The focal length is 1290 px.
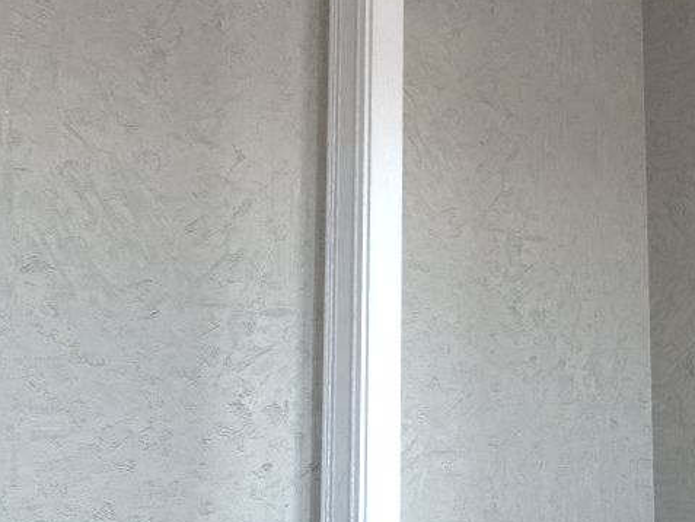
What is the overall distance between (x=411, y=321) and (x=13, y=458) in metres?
1.85

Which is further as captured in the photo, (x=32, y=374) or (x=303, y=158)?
(x=303, y=158)

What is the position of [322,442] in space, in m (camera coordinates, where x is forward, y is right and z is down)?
(4.87, -0.09, 0.67)

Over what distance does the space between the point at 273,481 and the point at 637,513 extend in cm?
241

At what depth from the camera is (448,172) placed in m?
5.59

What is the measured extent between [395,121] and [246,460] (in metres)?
1.38

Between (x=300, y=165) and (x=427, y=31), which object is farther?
(x=427, y=31)

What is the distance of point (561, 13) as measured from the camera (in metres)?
6.27

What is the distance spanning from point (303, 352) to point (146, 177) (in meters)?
0.94

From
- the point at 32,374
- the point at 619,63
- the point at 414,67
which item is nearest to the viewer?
the point at 32,374

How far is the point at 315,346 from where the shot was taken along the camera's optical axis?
16.3 feet

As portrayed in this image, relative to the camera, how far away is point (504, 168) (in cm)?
587

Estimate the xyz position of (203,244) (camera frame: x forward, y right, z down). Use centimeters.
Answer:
(464, -51, -6)

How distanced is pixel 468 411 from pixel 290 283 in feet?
3.76

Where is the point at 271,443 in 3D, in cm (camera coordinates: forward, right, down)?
(481, -27, 66)

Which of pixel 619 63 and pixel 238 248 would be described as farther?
pixel 619 63

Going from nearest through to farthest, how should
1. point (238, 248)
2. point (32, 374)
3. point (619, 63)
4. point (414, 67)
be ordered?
point (32, 374)
point (238, 248)
point (414, 67)
point (619, 63)

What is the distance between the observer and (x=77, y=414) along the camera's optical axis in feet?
13.9

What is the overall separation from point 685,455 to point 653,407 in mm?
296

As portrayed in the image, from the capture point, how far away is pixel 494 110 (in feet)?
19.2

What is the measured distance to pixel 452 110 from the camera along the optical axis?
18.5 feet

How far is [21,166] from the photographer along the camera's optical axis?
4145 millimetres

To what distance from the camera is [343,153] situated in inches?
194
